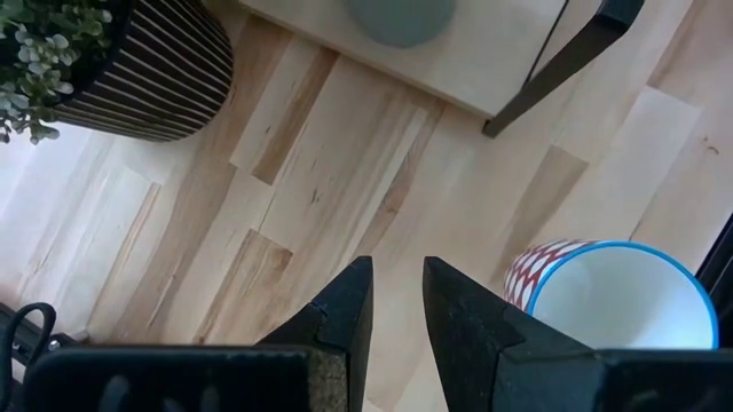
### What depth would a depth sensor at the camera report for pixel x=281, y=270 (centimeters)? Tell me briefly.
I'd say 31.0 centimetres.

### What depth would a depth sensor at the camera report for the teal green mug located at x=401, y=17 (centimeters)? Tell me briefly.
I'd say 25.2 centimetres.

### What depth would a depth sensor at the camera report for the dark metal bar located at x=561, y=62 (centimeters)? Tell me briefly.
I'd say 14.0 centimetres.

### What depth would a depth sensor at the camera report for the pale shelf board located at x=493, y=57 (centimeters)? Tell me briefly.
I'd say 24.3 centimetres.

